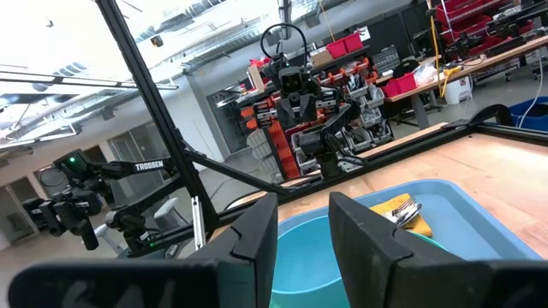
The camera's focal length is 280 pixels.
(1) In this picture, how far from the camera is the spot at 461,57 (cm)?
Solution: 255.5 cm
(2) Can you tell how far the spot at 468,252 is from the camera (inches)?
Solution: 13.1 in
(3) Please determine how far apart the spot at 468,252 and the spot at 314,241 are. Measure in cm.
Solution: 18.7 cm
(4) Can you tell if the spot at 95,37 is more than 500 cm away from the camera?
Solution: no
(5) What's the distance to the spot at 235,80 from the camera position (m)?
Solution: 5.144 m
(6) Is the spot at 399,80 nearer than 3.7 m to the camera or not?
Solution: yes
